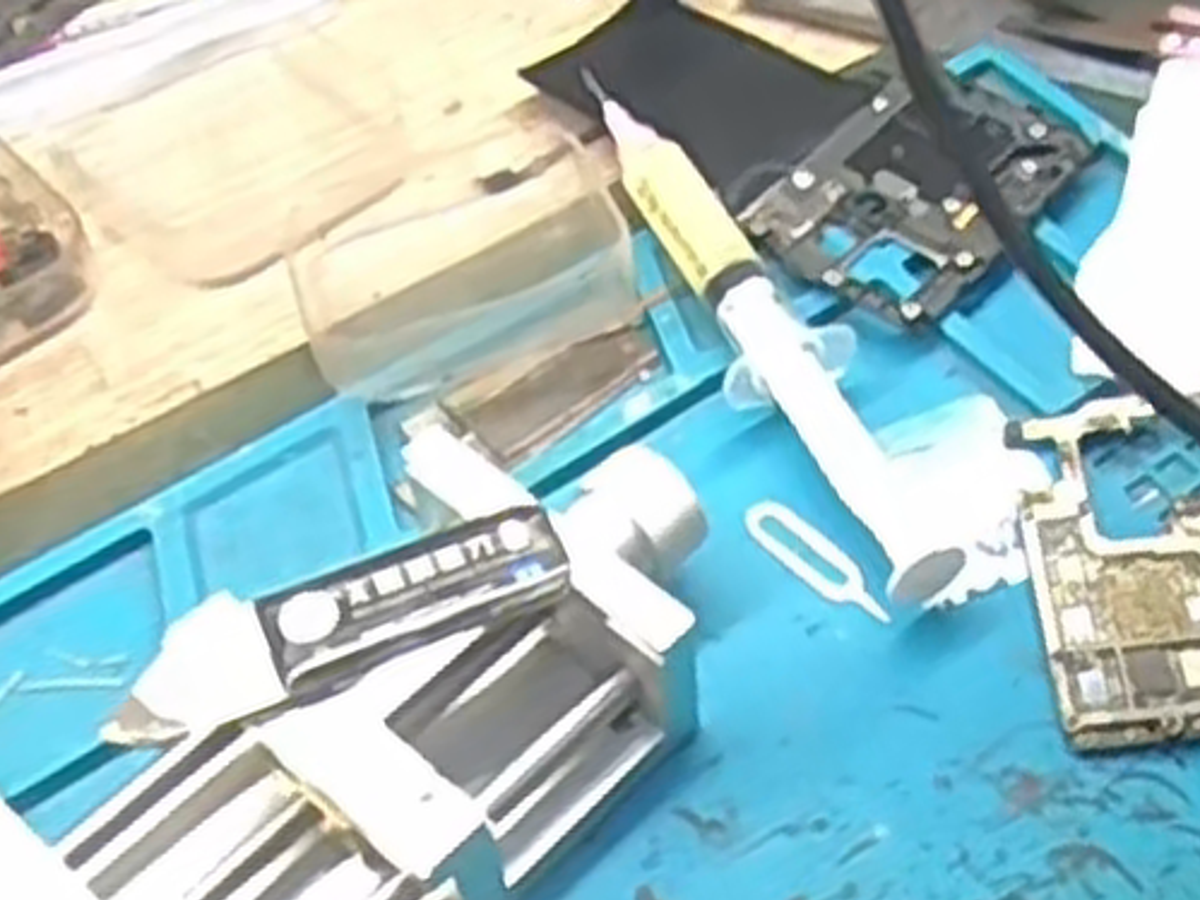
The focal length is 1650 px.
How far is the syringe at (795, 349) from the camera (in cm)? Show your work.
Endpoints: (581, 74), (964, 556)
True span ≈ 11.6 cm
Span in pixels = sqrt((964 - 581)^2 + (556 - 74)^2) = 616 px
Depth = focal length * true span / span in pixels = 1650 * 11.6 / 616 = 31.1 cm
